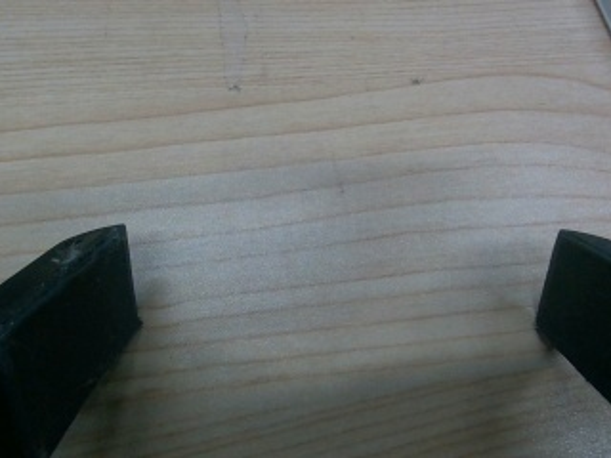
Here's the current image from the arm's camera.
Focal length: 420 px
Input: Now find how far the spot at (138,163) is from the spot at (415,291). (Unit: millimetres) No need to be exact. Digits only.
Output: 80
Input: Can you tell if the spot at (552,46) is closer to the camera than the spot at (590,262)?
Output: Nope
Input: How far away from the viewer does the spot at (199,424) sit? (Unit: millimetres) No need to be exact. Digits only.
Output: 86
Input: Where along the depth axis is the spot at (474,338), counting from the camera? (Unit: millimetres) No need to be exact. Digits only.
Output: 95
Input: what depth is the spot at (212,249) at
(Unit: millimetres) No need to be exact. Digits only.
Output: 103
